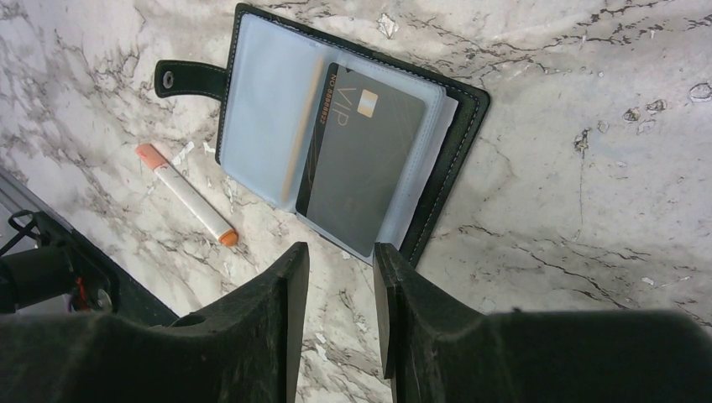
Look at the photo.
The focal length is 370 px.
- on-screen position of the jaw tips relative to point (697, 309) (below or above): Above.
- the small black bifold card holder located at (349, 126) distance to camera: 18 cm.
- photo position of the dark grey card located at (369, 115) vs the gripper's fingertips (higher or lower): Higher.
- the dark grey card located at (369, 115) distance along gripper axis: 6 cm.
